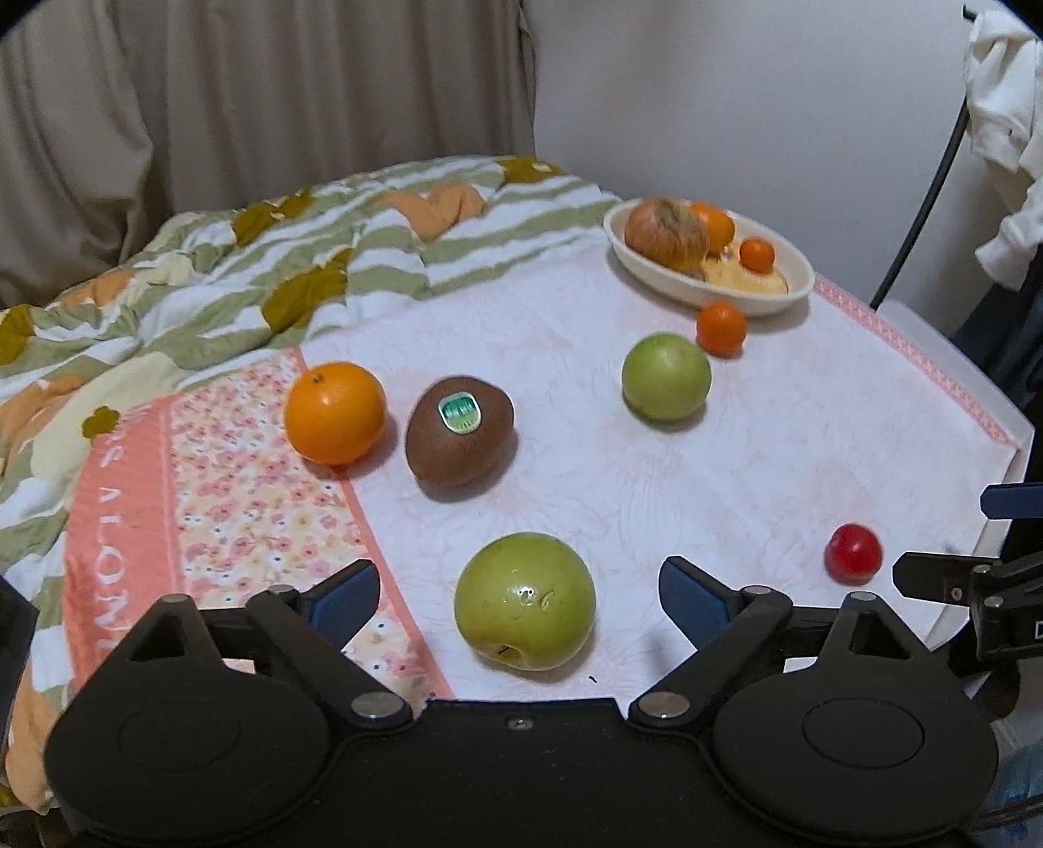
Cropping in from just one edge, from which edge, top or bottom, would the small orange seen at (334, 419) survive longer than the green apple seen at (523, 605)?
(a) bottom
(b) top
a
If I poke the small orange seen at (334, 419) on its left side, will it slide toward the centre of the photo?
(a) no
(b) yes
b
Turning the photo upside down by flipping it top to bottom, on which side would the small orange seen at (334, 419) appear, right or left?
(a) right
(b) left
b
